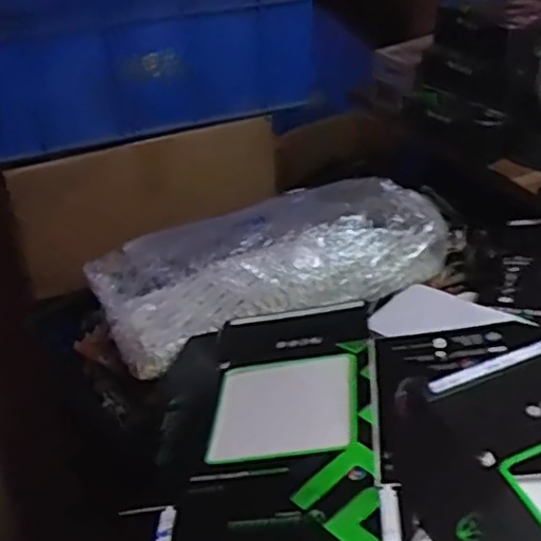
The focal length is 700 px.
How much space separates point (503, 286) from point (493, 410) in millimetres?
217

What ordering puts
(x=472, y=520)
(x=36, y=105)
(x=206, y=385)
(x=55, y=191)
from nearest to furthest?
(x=472, y=520), (x=206, y=385), (x=36, y=105), (x=55, y=191)

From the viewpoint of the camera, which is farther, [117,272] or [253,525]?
[117,272]

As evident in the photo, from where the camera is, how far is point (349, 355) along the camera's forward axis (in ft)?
2.154

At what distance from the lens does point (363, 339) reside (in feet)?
2.203

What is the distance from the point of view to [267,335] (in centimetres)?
72.2

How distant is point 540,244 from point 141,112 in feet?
1.865

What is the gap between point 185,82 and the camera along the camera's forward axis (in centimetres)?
103.5

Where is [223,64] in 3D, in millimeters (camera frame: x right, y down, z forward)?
(-72, -312, 1059)

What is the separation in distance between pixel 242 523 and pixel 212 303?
0.335m

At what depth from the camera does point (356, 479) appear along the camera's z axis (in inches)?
20.86

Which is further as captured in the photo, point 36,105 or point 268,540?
point 36,105

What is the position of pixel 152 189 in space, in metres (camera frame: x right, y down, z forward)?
(-0.193, -0.133, 1.143)

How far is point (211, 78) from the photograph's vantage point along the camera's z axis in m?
1.053

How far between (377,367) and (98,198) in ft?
2.018

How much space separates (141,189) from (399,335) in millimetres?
600

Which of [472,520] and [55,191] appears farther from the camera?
[55,191]

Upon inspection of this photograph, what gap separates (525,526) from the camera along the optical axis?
46.8cm

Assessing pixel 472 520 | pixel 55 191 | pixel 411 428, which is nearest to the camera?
pixel 472 520

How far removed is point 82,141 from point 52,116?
0.064 meters

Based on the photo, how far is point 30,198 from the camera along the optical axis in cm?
103.6

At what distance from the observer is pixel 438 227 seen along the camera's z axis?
0.813 metres

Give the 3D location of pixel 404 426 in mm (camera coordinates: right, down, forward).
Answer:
(106, 123, 557)
